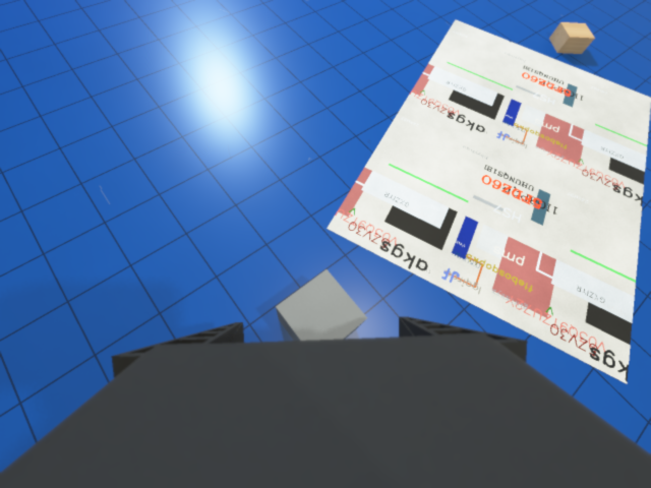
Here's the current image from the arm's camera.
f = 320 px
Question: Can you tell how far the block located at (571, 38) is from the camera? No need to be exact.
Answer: 32 cm.

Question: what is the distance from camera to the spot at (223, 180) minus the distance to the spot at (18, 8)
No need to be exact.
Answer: -6 cm.

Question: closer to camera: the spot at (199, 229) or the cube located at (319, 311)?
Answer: The cube located at (319, 311).

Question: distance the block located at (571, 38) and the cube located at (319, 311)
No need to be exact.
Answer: 38 cm.

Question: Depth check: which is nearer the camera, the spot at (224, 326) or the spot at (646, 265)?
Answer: The spot at (224, 326).

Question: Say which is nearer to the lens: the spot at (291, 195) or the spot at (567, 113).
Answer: The spot at (291, 195).

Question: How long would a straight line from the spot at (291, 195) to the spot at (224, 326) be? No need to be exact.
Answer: 13 cm.

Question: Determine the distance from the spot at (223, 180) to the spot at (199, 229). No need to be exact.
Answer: 4 cm.

